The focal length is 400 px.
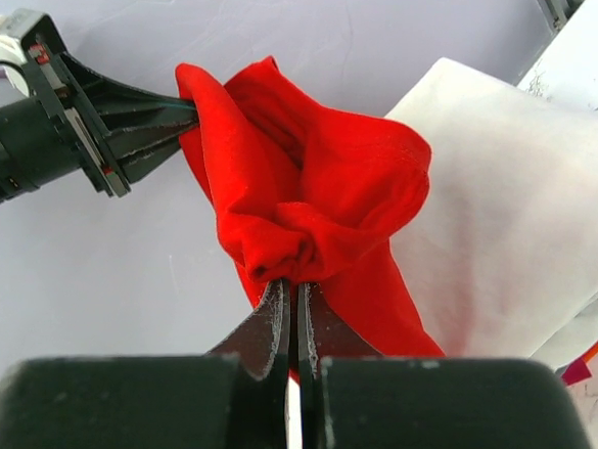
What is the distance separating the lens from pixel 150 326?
0.495 m

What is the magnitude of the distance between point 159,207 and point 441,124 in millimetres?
298

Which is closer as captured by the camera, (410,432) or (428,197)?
(410,432)

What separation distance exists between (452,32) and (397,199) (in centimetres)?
42.1

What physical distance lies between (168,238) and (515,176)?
353 millimetres

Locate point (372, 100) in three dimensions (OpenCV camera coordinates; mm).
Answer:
(89, -149, 481)

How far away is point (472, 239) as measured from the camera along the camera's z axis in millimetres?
273

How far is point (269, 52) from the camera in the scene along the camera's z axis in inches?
16.25

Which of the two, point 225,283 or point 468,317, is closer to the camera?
point 468,317

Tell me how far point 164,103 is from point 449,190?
225 millimetres

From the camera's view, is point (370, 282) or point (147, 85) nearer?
point (370, 282)

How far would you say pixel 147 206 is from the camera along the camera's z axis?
43.1 centimetres

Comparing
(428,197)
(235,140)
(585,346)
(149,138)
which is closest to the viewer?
(235,140)

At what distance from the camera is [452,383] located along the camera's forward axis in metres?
0.032

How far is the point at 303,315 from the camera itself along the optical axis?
0.102m

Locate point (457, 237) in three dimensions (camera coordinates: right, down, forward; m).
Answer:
(0.112, 0.009, 0.281)

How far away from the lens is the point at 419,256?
0.292m

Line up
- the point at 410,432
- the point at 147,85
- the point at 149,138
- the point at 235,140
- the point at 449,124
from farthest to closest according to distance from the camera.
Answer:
1. the point at 147,85
2. the point at 449,124
3. the point at 149,138
4. the point at 235,140
5. the point at 410,432

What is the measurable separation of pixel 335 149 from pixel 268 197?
4.8 centimetres

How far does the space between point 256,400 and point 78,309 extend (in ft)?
1.570

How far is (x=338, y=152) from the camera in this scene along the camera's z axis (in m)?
0.185

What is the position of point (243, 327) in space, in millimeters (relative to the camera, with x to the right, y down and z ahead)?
(-13, 24, 94)

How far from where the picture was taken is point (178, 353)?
0.527m
